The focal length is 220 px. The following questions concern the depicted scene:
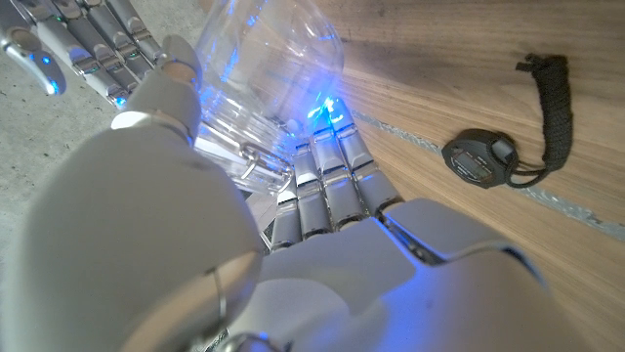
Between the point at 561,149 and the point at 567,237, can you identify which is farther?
the point at 567,237

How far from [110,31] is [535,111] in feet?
1.223

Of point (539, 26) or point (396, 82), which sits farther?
point (396, 82)

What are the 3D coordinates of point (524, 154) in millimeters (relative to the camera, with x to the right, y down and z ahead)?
(191, -22, 192)

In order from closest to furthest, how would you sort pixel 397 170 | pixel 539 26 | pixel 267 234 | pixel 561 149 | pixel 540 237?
1. pixel 539 26
2. pixel 561 149
3. pixel 540 237
4. pixel 397 170
5. pixel 267 234

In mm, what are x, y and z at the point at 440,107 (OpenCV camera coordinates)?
(140, -71, 229)

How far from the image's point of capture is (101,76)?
208mm

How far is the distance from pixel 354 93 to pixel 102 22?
29.9cm

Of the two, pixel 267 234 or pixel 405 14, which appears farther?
pixel 267 234

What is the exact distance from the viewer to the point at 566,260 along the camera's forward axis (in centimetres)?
23.4

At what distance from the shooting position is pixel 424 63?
0.211 m

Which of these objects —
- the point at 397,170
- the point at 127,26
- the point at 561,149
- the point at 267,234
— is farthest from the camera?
the point at 267,234

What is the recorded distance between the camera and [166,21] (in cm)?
73.7

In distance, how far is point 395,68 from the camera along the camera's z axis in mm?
245

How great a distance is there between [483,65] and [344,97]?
0.729ft

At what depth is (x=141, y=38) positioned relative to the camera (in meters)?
0.223

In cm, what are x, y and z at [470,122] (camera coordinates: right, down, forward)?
(16.0, -5.3, 21.5)

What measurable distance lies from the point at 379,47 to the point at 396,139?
13.3 cm

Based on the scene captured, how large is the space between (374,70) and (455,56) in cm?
10.3

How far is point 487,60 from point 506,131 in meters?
0.063

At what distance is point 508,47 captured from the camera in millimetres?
152

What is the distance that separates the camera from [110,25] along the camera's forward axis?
0.686 feet

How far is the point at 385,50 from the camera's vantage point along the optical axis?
239 millimetres
